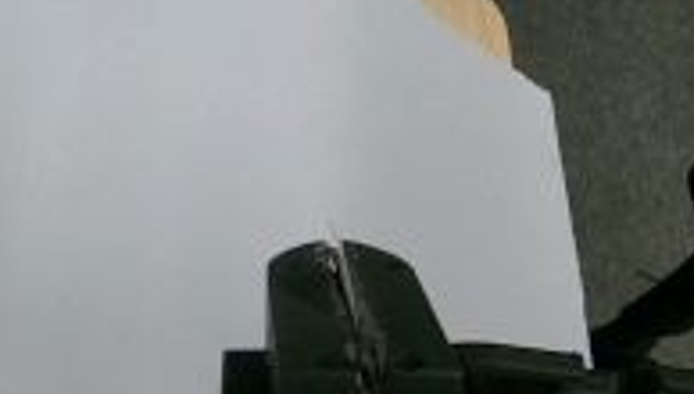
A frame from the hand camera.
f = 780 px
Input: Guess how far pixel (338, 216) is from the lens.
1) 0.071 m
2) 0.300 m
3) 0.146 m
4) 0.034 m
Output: 2
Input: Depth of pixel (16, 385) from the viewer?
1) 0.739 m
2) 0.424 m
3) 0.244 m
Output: 3
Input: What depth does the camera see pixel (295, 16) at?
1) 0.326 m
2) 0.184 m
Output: 1
